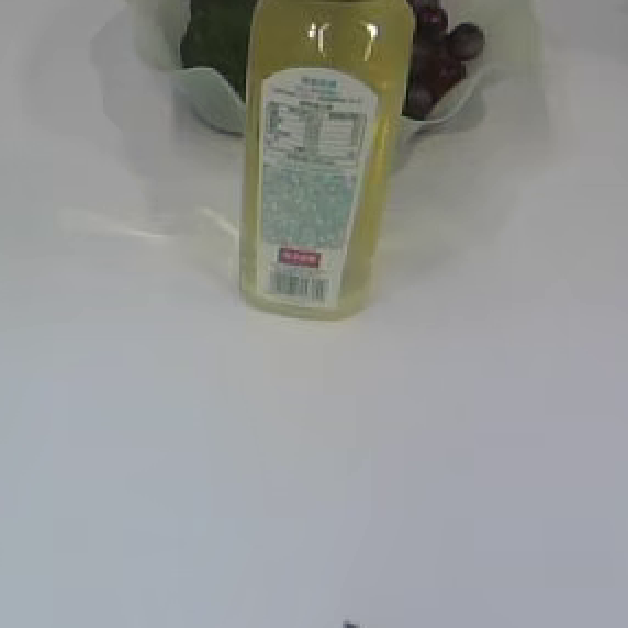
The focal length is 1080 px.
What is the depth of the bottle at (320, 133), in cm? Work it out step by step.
Physical size: about 5.8 cm
Edge pixels: (246, 126), (394, 141)
Size in the image = sqrt((394 - 246)^2 + (141 - 126)^2) = 149 px
Depth = focal length * physical size / size in the image = 1080 * 5.8 / 149 = 42.0 cm
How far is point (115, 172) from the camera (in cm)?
56.0
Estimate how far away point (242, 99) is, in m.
0.54
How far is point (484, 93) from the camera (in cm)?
60.5
